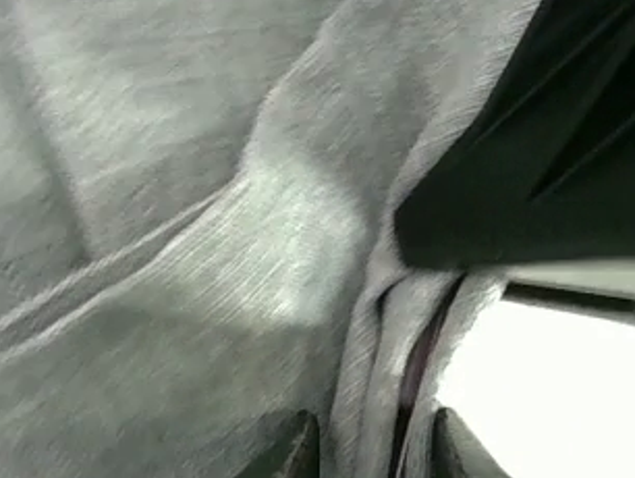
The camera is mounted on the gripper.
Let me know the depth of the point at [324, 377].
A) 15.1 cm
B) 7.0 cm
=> A) 15.1 cm
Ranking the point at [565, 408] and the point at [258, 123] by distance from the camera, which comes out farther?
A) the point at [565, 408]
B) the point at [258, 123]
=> A) the point at [565, 408]
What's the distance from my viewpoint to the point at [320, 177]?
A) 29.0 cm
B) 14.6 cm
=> B) 14.6 cm
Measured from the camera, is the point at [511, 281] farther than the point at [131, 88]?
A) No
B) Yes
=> B) Yes
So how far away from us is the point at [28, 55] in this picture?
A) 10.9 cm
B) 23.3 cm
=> A) 10.9 cm
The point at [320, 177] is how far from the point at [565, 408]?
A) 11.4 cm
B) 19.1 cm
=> A) 11.4 cm
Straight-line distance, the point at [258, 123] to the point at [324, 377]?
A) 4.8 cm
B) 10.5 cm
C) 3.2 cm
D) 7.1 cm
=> A) 4.8 cm
